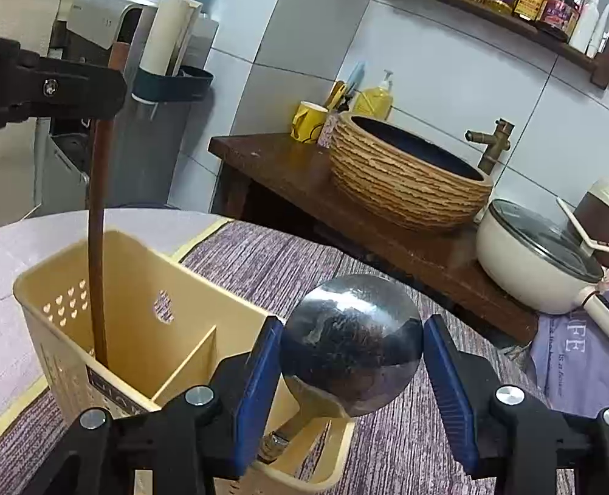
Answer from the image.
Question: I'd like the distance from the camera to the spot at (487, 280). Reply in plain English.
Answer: Estimated at 65.2 cm.

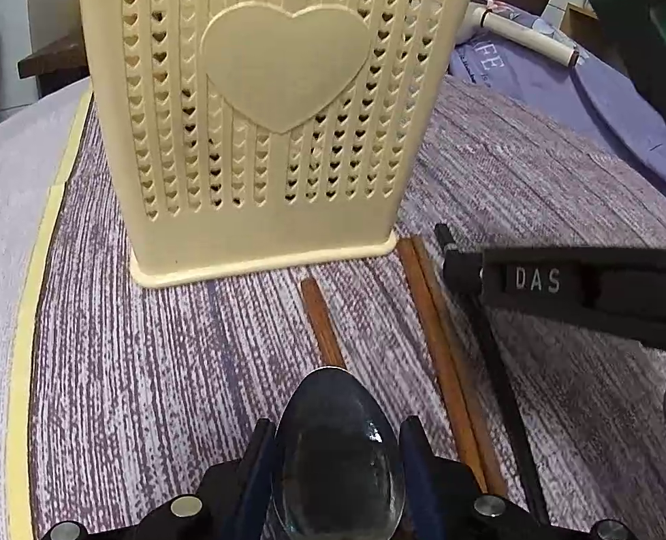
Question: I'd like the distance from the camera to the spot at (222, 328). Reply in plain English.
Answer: Estimated at 16.5 cm.

